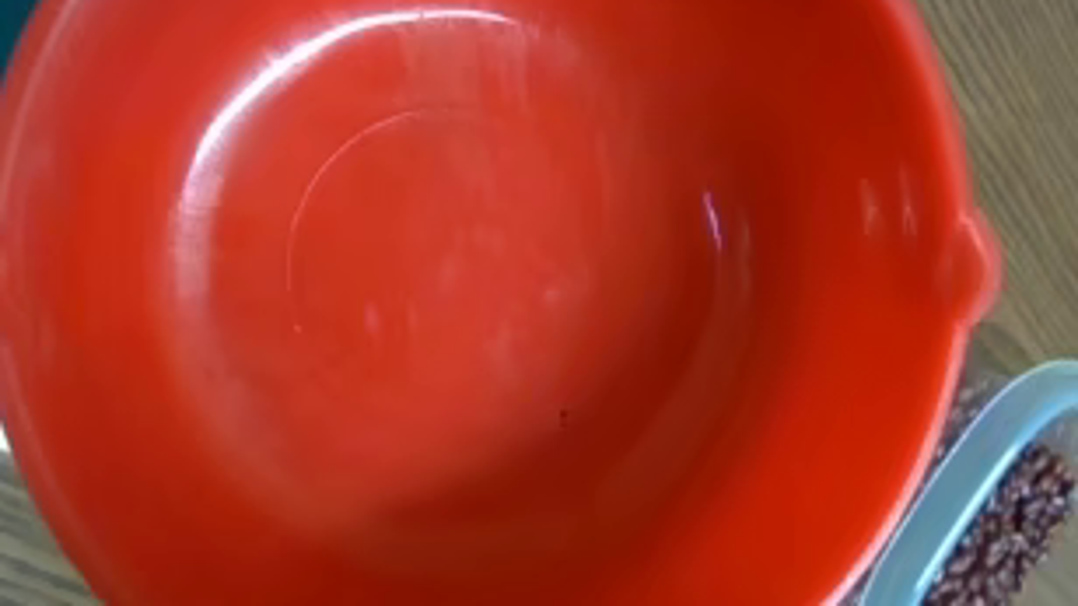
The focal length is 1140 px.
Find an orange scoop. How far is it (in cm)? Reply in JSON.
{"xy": [474, 257], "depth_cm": 9.9}
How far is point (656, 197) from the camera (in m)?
0.10
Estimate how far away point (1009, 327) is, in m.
0.42
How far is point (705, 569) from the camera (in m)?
0.09
